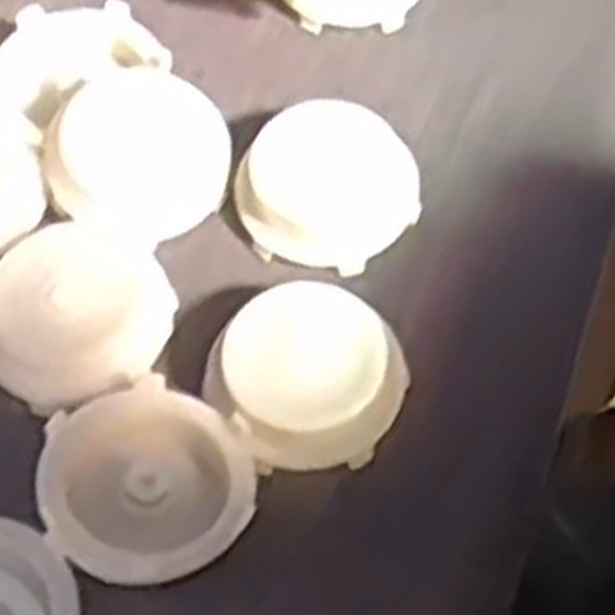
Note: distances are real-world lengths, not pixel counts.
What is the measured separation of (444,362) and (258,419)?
0.208 ft

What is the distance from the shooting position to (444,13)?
457mm

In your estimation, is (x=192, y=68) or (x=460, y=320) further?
(x=192, y=68)

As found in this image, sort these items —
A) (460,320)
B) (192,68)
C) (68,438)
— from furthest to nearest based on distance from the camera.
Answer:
(192,68), (460,320), (68,438)

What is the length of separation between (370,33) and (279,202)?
0.08 metres

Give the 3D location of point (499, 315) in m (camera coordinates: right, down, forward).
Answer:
(0.058, 0.002, 0.409)

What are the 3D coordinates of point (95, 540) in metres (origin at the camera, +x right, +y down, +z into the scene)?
(-0.052, 0.057, 0.349)

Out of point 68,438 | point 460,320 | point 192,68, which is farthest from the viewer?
point 192,68

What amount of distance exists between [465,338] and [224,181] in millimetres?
88

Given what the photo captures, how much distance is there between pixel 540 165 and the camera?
0.43 metres

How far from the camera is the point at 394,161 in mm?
416

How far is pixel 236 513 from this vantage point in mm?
357

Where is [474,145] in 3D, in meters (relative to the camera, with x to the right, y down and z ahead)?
(0.052, -0.051, 0.425)

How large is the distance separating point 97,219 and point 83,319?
0.03 meters

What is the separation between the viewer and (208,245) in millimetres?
415

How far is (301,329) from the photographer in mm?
381

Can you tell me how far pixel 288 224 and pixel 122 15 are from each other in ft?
0.31

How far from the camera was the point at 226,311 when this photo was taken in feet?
1.33

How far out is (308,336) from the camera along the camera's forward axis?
0.38 m

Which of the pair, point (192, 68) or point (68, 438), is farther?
point (192, 68)

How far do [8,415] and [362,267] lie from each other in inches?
4.29

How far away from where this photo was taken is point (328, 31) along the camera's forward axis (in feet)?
1.48
